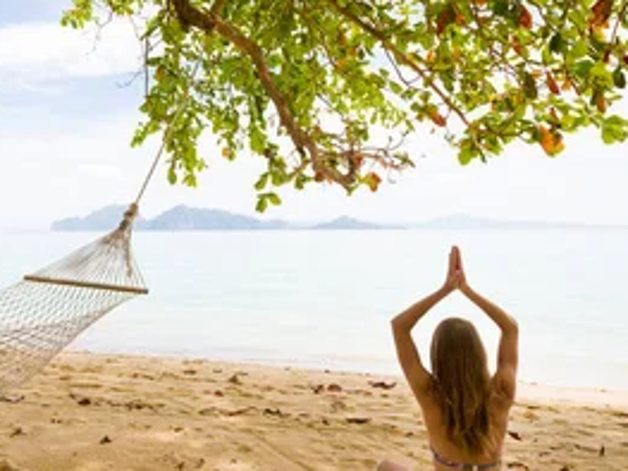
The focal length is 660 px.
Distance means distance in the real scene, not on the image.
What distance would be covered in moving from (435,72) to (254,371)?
11.3ft

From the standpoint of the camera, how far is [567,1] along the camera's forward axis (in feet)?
7.53

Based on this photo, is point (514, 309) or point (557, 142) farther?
point (514, 309)

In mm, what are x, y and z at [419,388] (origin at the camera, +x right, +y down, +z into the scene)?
(275, 424, 2005)

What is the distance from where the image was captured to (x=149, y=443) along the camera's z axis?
2.68 m

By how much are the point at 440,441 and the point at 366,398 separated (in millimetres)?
2334

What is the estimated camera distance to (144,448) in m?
2.61

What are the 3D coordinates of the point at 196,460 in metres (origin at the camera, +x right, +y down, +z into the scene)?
(-0.46, 0.84, 2.52)

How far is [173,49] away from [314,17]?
0.66m

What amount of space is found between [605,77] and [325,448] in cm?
176

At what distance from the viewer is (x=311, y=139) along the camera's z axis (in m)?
2.99

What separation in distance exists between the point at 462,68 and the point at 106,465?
85.1 inches

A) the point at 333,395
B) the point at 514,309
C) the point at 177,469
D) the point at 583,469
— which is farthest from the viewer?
the point at 514,309

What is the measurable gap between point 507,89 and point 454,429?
1.46m

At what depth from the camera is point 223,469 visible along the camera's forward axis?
244 centimetres

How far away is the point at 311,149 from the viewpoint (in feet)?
9.64

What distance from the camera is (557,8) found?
8.10 feet

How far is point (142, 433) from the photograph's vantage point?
2817 mm

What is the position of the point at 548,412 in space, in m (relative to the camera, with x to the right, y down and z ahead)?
(1.29, 0.99, 4.22)

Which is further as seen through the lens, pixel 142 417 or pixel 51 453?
pixel 142 417

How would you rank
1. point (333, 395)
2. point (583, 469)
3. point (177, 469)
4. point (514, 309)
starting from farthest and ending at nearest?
1. point (514, 309)
2. point (333, 395)
3. point (583, 469)
4. point (177, 469)

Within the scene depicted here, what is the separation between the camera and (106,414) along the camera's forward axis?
10.3ft

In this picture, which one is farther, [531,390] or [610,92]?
[531,390]
